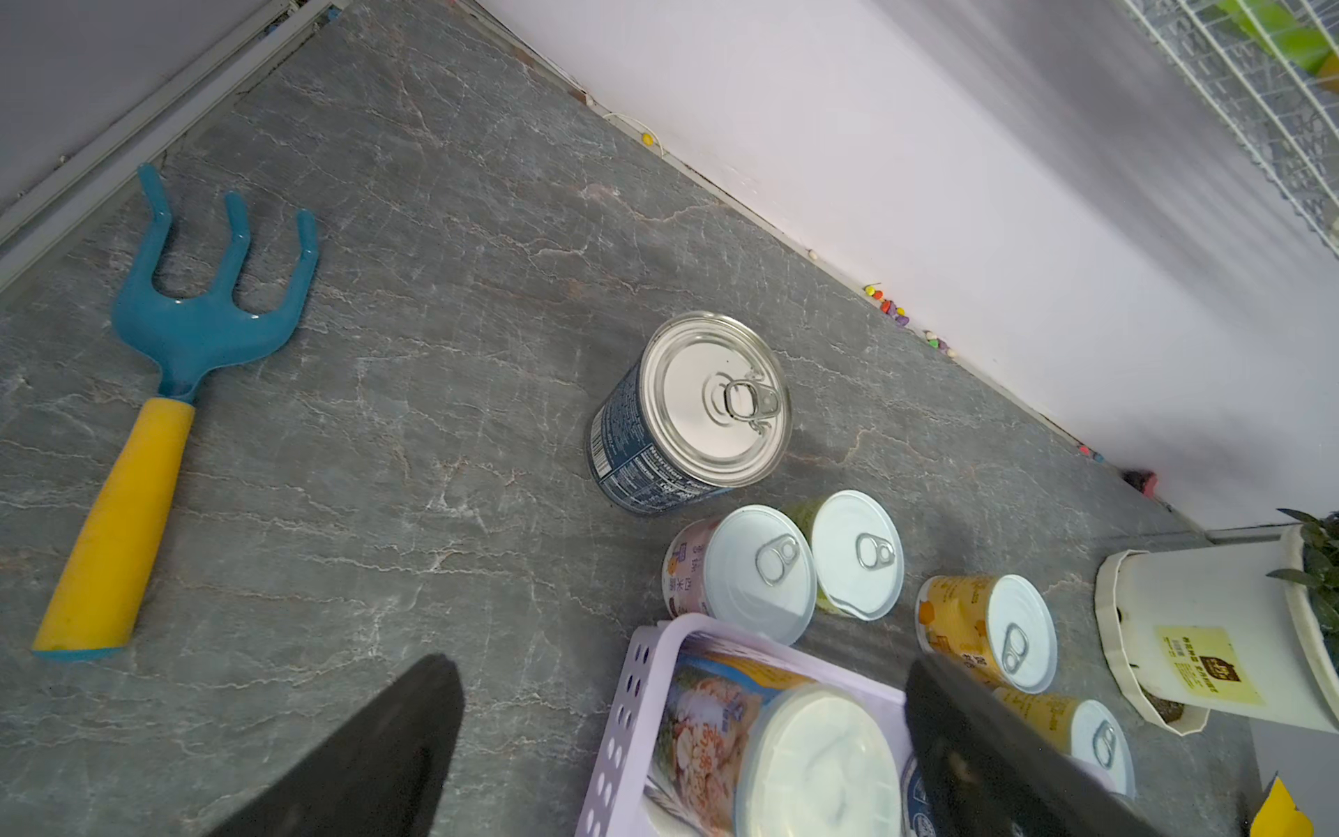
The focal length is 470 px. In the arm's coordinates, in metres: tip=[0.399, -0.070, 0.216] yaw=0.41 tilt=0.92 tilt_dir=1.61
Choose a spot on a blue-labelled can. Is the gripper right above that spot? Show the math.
Blue-labelled can: pixel (690, 428)
Spot straight below the gripper: (522, 632)
Gap right in the picture ≈ 0.051 m
Gap up in the picture ≈ 0.086 m
Picture right, in the arm's axes = (cos(yaw), sin(yaw)) = (cos(0.41), sin(0.41)) = (0.917, 0.399)
Picture up, in the arm's axes = (-sin(yaw), cos(yaw)) = (-0.399, 0.917)
Move = gap right × picture right + gap up × picture up = 0.051 × (0.917, 0.399) + 0.086 × (-0.399, 0.917) = (0.012, 0.099) m
Target = tip + move = (0.399, -0.070) + (0.012, 0.099) = (0.411, 0.029) m
Length of the move = √(0.012² + 0.099²) = 0.100 m
Lined up (within 0.02 m)? 0.100 ≥ 0.02, so no
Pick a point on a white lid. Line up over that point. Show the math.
White lid: pixel (820, 768)
Spot straight below the gripper: (522, 632)
Gap right in the picture ≈ 0.082 m
Gap up in the picture ≈ -0.037 m
Picture right, in the arm's axes = (cos(yaw), sin(yaw)) = (cos(0.41), sin(0.41)) = (0.917, 0.399)
Picture up, in the arm's axes = (-sin(yaw), cos(yaw)) = (-0.399, 0.917)
Move = gap right × picture right + gap up × picture up = 0.082 × (0.917, 0.399) + (-0.037) × (-0.399, 0.917) = (0.090, -0.001) m
Target = tip + move = (0.399, -0.070) + (0.090, -0.001) = (0.489, -0.071) m
Length of the move = √(0.090² + (-0.001)²) = 0.090 m
Already lined up (within 0.02 m)? 0.090 ≥ 0.02, so no
